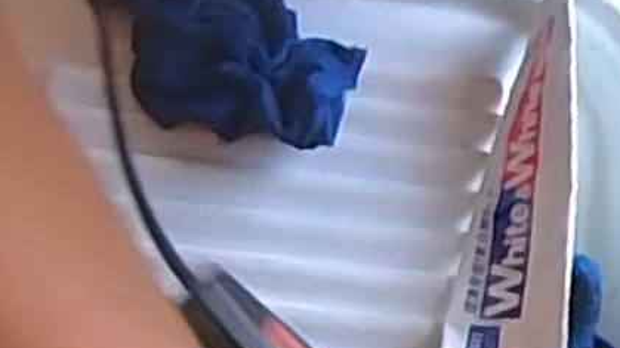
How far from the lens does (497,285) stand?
0.42 m

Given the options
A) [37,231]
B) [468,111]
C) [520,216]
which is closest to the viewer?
[37,231]

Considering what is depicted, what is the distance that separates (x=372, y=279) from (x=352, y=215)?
0.03m

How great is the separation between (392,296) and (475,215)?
0.160ft

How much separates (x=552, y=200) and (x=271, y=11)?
0.488 feet

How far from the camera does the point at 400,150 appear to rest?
1.514ft

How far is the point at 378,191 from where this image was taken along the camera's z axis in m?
0.45

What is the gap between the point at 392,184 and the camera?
455 millimetres

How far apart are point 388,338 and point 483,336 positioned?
1.50 inches

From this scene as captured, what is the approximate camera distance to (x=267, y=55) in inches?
18.07

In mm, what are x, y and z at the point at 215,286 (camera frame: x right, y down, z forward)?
(-29, 34, 335)

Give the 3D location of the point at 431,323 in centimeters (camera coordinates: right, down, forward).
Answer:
(4.9, 6.0, 42.9)

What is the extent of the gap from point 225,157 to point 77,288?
186 millimetres

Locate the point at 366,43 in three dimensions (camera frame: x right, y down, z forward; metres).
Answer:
(0.025, -0.059, 0.480)

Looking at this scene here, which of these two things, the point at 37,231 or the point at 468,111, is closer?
the point at 37,231

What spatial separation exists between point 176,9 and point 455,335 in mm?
177

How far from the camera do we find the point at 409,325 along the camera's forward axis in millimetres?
430

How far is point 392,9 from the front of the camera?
0.49 metres

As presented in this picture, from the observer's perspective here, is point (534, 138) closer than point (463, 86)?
Yes

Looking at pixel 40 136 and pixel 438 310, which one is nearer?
pixel 40 136

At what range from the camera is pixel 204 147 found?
45.5 cm

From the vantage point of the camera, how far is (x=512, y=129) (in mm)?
442

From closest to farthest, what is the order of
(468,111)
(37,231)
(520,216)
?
1. (37,231)
2. (520,216)
3. (468,111)
